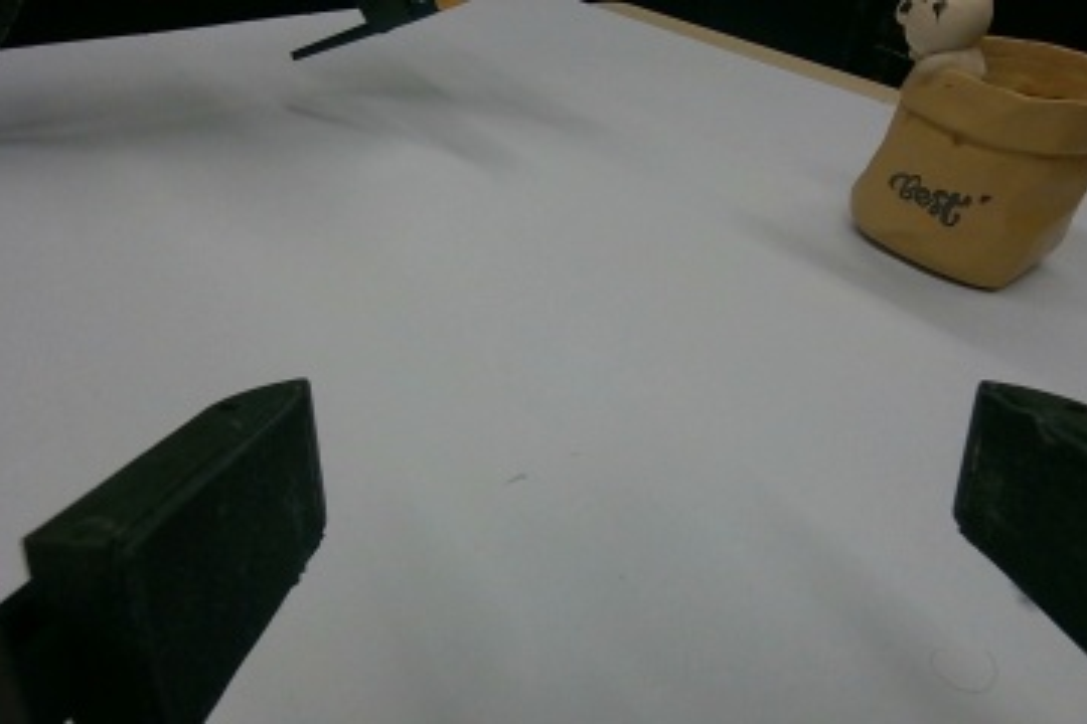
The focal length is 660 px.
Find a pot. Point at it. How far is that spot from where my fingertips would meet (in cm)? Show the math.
Where the fingertips would meet: pixel (633, 399), depth ~ 11.2 cm
Pot: pixel (988, 158), depth ~ 23.7 cm
Ahead = object depth - fingertip depth = 23.7 - 11.2 = 12.5 cm
Right of the fingertips ~ 13.9 cm
Down from the fingertips ~ -8.0 cm
Total distance = sqrt(ahead**2 + right**2 + down**2) = sqrt(12.5**2 + 13.9**2 + (-8.0)**2) = 20.3 cm
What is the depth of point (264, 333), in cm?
23.6
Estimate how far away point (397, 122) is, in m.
0.390
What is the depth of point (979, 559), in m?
0.170
